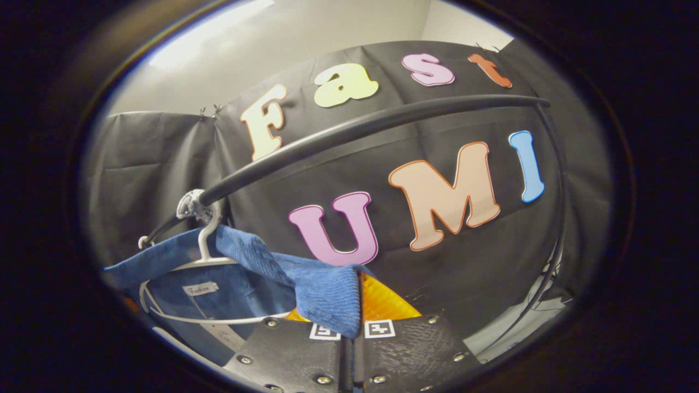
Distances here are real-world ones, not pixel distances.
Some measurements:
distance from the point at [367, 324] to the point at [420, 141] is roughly 53 centimetres
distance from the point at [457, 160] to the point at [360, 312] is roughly 53 centimetres
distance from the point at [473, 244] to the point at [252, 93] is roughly 119 centimetres
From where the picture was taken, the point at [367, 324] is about 7 centimetres away.
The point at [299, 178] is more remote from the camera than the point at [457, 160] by 12 centimetres.
